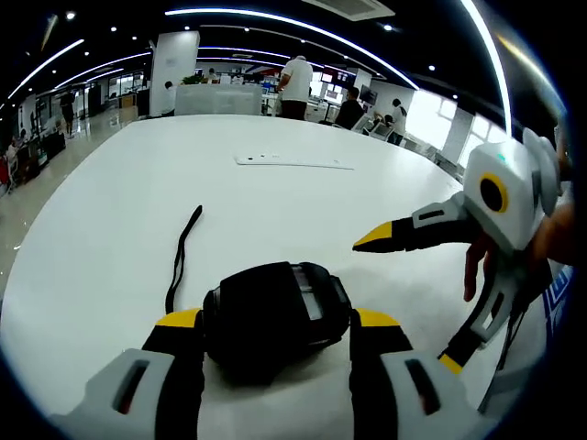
The range offset of the spot at pixel (x=131, y=305) beyond the rigid tape measure at (x=275, y=302) is 4.5 cm.
In this photo, of the spot at pixel (x=260, y=263) and the spot at pixel (x=215, y=104), the one closer to the camera is the spot at pixel (x=260, y=263).
The depth of the spot at pixel (x=130, y=227) is 18.4 cm.
The scene depth at the spot at pixel (x=160, y=207) is 22.3 cm.
The distance from the camera to the spot at pixel (x=135, y=168) comes out to 29.0 cm.
Looking through the camera, the spot at pixel (x=214, y=99) is about 75.8 cm away.
